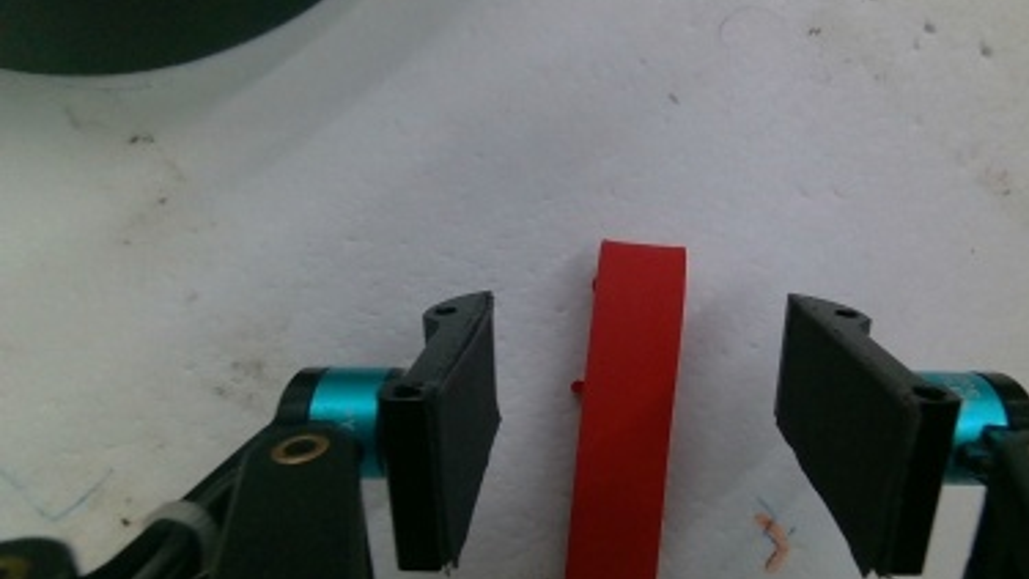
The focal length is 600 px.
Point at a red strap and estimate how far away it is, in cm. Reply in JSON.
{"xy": [640, 289], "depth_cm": 11.4}
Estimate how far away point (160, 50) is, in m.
0.12
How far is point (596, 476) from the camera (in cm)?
11.0
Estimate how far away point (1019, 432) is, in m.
0.07
